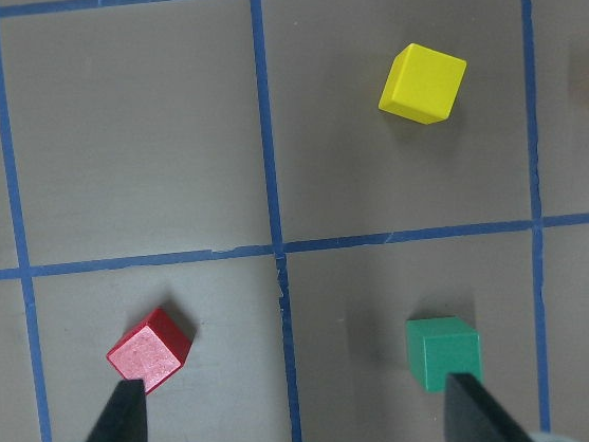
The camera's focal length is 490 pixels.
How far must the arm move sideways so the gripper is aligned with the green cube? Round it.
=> 6 inches to the right
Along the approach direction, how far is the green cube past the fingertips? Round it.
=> 10 inches
